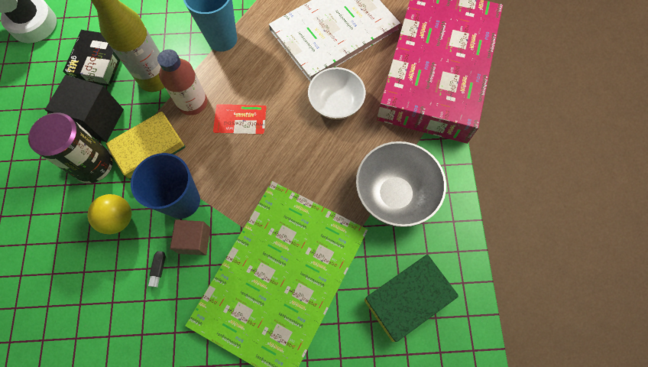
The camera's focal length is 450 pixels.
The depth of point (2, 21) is 0.787 metres.
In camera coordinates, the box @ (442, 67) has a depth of 0.726 metres.
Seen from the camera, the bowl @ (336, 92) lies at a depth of 0.772 metres.
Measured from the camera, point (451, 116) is 0.696 metres away.
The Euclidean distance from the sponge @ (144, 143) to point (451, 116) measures 0.486 metres.
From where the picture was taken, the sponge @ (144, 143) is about 0.716 metres away.
